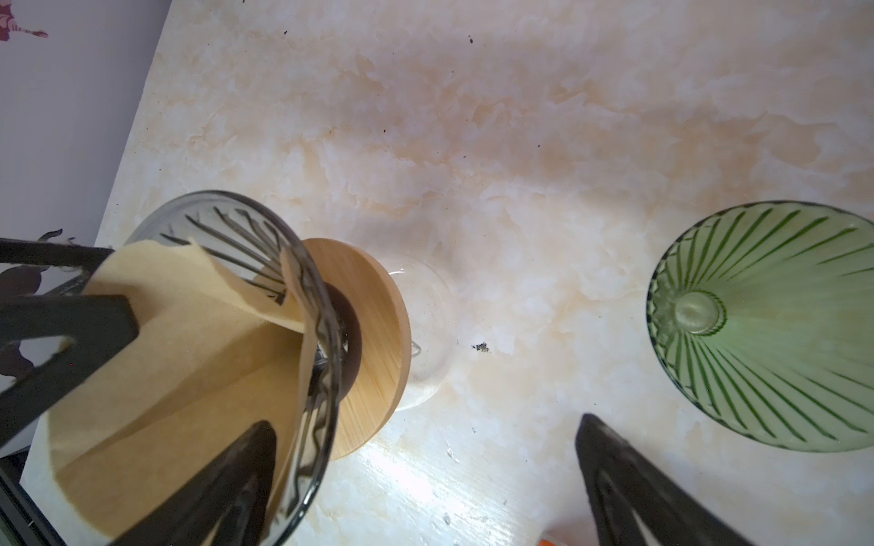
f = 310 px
### The green dripper, left of the hand or right of it?
I'm going with right.

### Is the wooden collar within a radius of 90 mm around the gripper fingertips? Return a boolean.
True

### How much further along its pointing direction must the tool tip go to reach the level of the green dripper?
Close to 82 mm.

